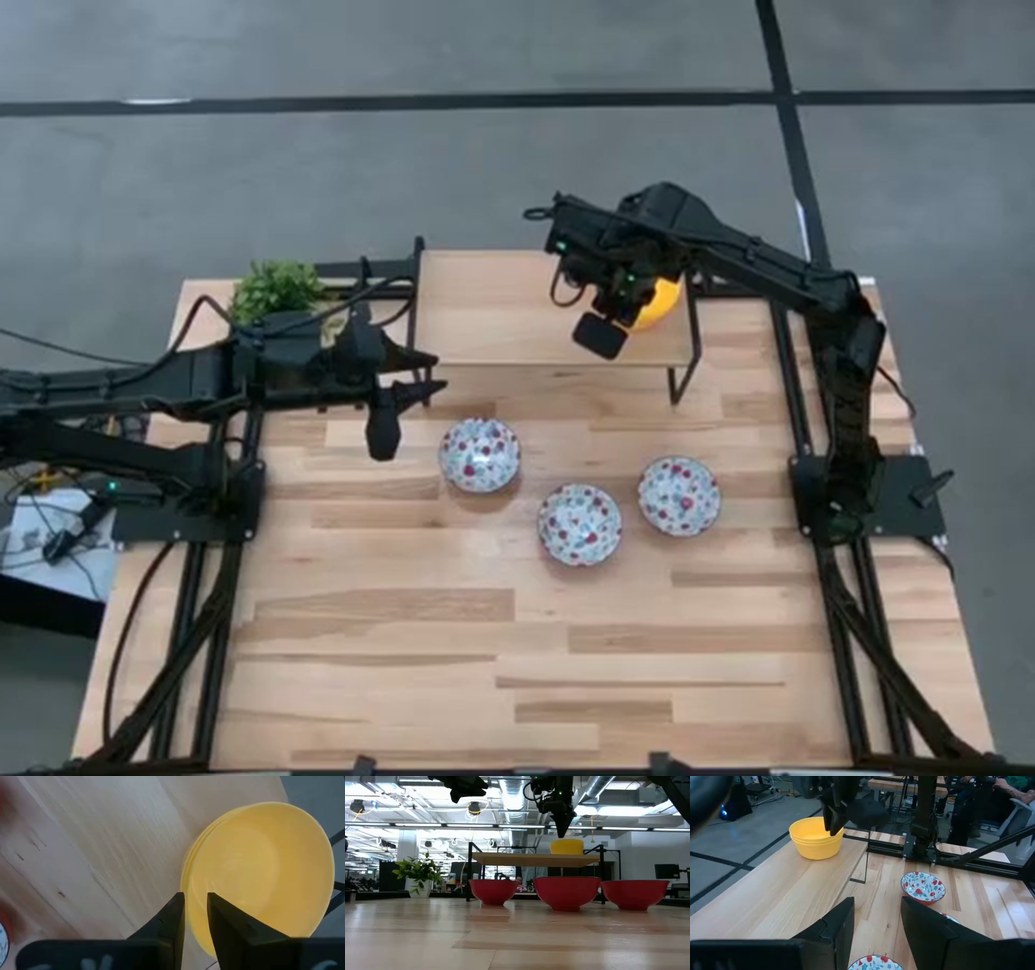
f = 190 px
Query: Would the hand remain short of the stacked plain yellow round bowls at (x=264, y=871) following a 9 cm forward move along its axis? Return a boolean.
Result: False
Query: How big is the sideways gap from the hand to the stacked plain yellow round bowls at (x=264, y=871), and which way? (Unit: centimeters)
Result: Right: 6.9 cm
